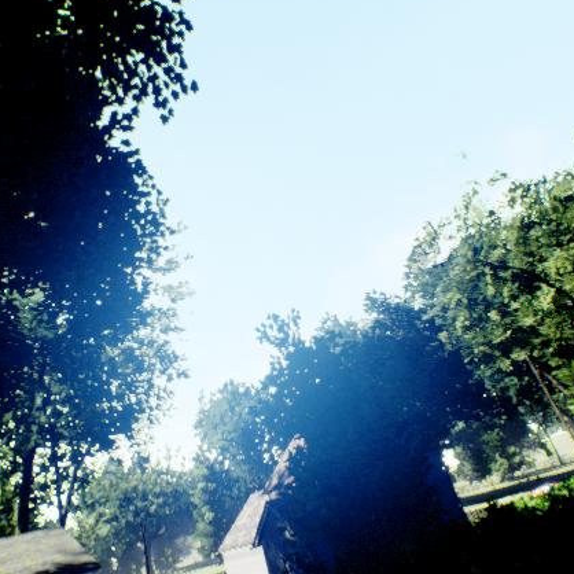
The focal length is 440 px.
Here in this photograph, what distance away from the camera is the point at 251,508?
43.6 metres

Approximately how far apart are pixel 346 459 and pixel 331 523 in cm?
131

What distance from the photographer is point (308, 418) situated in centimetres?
1100

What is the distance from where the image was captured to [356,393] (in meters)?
10.4

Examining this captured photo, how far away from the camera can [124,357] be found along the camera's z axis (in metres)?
30.1

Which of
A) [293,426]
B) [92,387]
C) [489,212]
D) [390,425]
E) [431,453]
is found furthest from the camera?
[431,453]

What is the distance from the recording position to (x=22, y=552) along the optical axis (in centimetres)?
1654

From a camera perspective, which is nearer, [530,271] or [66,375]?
[66,375]

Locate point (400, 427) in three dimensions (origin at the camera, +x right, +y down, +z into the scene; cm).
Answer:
(253, 320, 998)

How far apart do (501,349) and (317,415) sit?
2357 inches

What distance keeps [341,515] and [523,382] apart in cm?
6367

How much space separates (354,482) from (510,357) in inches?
2362

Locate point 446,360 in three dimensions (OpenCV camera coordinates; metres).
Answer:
(26.04, 12.35, 74.04)

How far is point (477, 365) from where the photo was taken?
67509 mm

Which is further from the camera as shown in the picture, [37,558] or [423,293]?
[423,293]

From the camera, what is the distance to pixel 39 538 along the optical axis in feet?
59.7

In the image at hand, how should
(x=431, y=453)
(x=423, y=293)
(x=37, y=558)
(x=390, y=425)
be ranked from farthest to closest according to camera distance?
(x=423, y=293) → (x=431, y=453) → (x=37, y=558) → (x=390, y=425)

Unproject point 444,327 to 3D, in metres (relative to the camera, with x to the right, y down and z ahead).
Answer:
(23.16, 6.29, 67.29)

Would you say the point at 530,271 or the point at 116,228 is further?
the point at 530,271

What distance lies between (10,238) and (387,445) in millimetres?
10499

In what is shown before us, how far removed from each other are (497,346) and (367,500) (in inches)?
2393

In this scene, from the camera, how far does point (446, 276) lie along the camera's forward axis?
232 feet

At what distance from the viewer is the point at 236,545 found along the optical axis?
39176 mm
